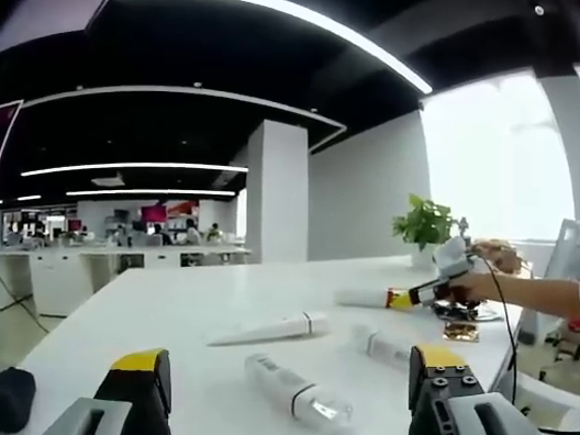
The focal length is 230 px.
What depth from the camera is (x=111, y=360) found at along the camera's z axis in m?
0.18

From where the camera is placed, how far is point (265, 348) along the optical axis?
11.10 inches

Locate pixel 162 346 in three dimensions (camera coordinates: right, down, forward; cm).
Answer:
(-18.1, 17.6, 25.3)

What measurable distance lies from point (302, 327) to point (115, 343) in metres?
0.29

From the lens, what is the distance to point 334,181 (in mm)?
3583

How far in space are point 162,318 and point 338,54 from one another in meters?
2.61

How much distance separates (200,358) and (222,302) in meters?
0.26

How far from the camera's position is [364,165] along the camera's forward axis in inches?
120.90

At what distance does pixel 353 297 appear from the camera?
48.4cm

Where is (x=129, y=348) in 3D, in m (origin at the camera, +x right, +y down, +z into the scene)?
(-0.225, 0.175, 0.226)

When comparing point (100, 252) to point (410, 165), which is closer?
point (100, 252)

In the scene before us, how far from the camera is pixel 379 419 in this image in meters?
0.13

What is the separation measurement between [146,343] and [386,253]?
9.342ft

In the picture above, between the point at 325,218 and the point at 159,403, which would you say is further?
the point at 325,218

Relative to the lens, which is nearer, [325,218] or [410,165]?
[410,165]

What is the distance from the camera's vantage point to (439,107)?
2.07m

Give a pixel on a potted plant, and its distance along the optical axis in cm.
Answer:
(425,227), 99.6 cm

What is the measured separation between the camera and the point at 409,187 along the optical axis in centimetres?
246.9

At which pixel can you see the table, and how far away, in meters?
(197,298), 0.512 meters
